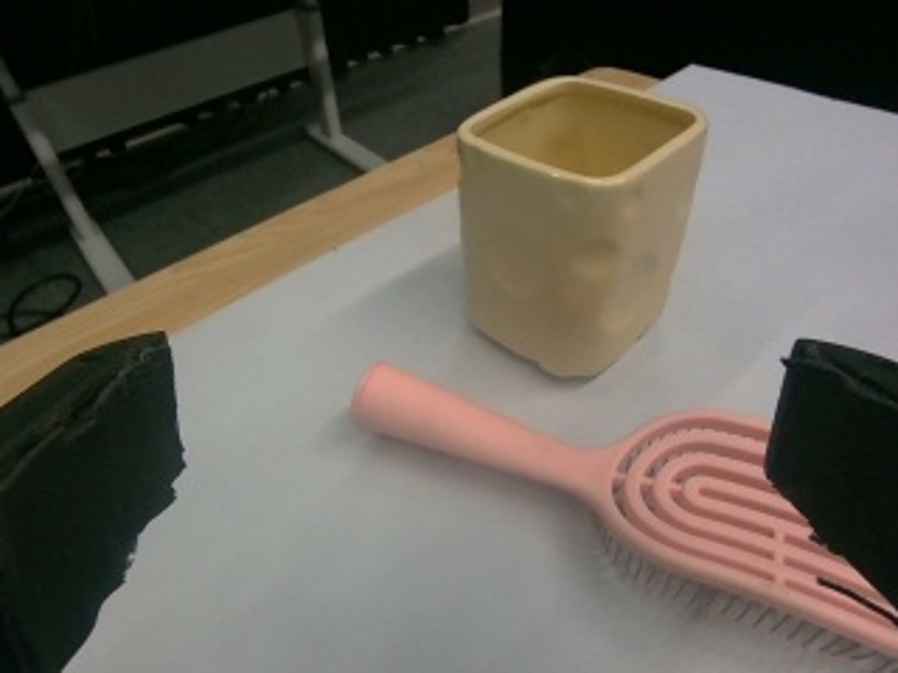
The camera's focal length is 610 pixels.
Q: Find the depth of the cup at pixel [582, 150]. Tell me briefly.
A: It's roughly 0.298 m from the lens.
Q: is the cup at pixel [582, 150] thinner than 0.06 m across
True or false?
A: False.
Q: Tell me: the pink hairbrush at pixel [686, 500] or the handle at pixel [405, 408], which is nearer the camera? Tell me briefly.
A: The pink hairbrush is the nearer one.
